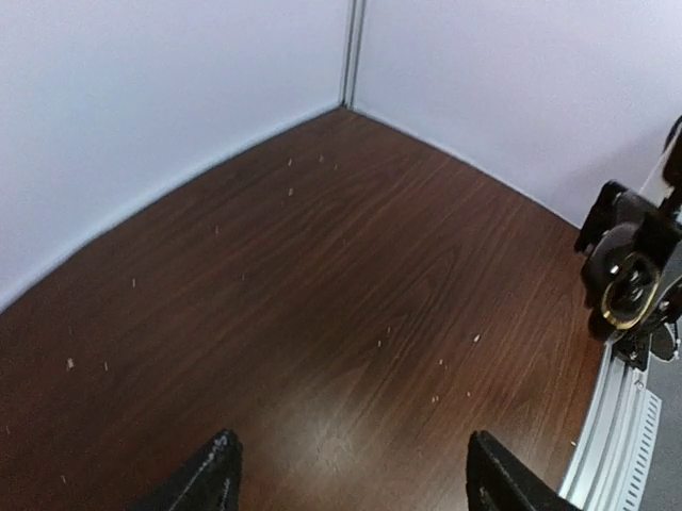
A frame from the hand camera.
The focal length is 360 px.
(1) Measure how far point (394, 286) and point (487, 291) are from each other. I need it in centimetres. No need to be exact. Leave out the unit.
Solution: 13
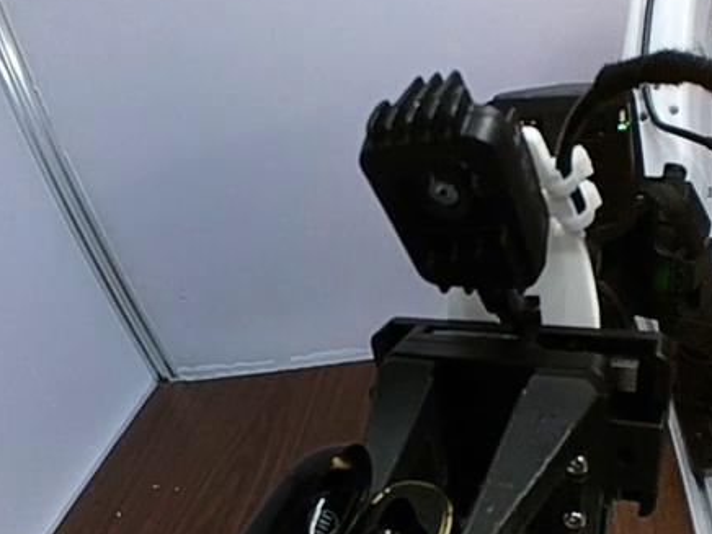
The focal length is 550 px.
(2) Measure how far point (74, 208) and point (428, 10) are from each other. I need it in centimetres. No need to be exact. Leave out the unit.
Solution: 58
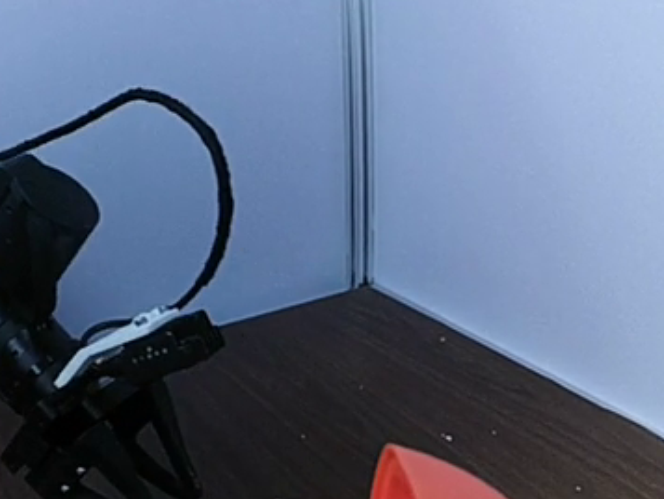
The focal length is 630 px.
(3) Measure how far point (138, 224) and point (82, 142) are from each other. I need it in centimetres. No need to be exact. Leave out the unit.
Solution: 13
